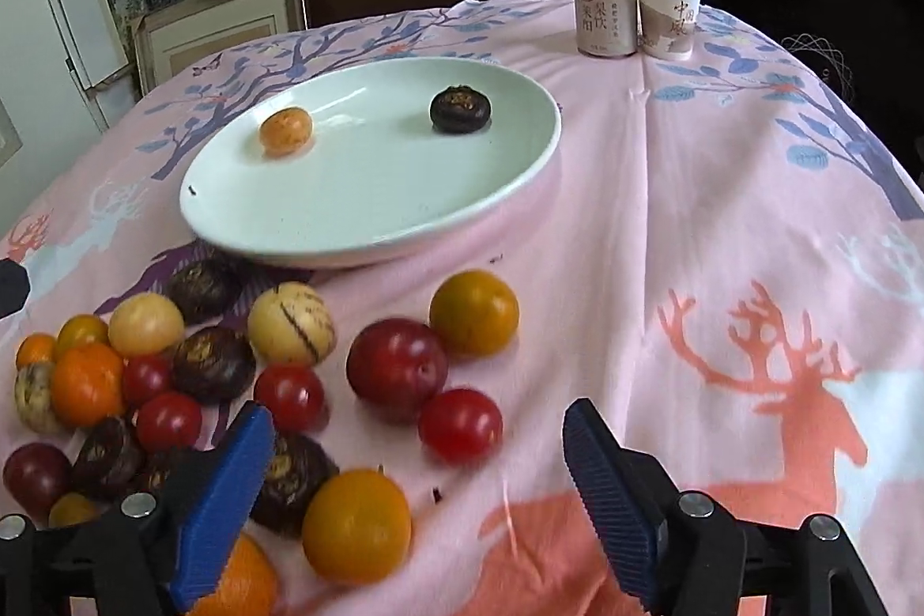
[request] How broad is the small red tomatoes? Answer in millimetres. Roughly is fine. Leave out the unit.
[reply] 30
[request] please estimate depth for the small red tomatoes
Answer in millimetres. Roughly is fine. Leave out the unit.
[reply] 163
